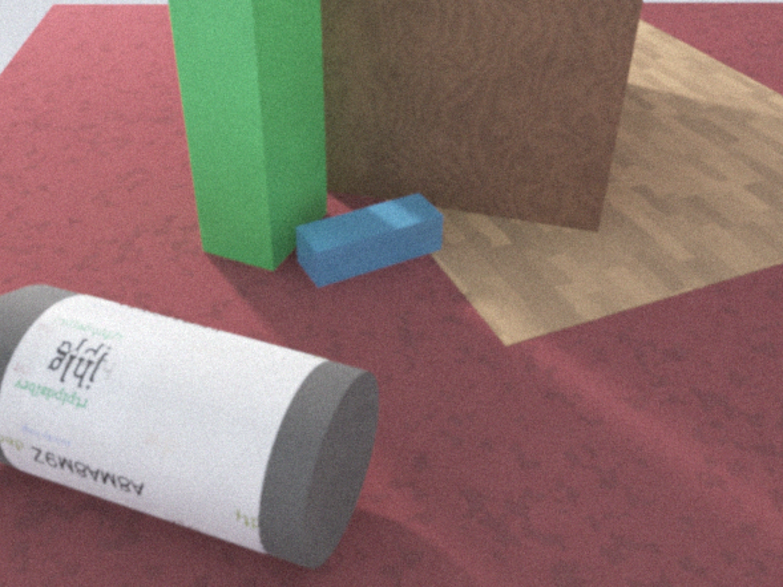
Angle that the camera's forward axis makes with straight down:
52°
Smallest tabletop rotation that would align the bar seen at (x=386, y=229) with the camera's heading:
61°
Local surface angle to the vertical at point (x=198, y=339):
73°
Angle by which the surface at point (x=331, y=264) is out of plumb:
0°
